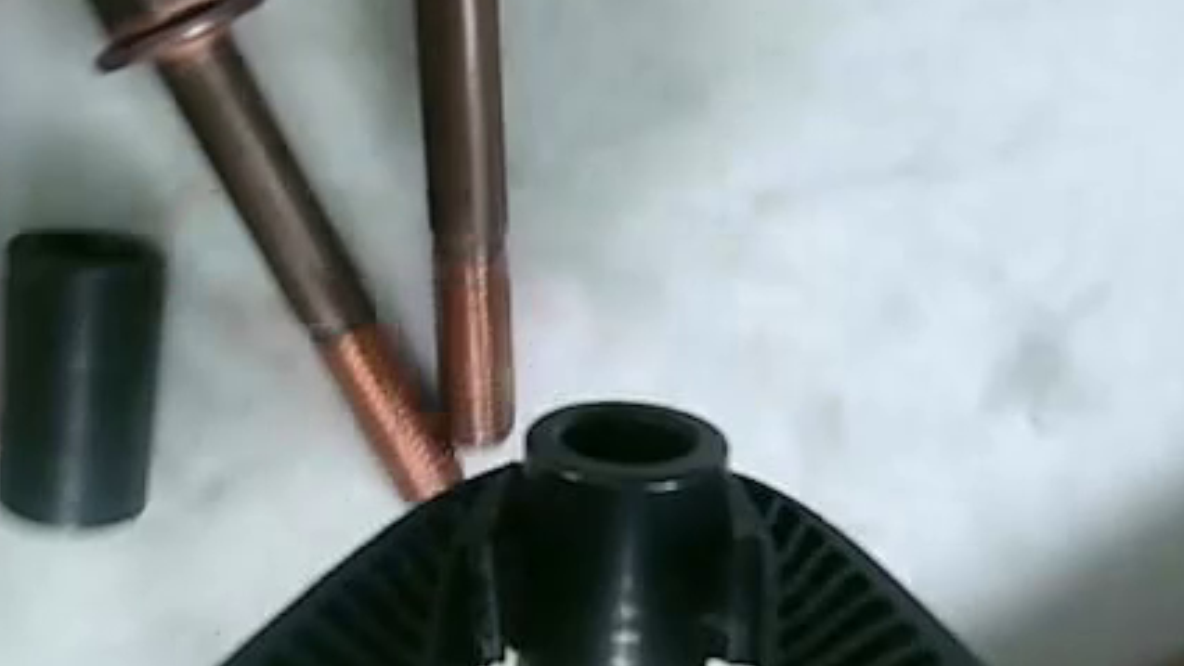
Input: how far away is the loose black sleeve from the camera in this shot
Give it in metres. Use a full sentence.
Output: The z-distance from the camera to the loose black sleeve is 0.144 m.
Input: Roughly how long would you say the loose black sleeve is (metres)? Use a full sentence.
Output: The object referred to as the loose black sleeve is roughly 0.034 m long.
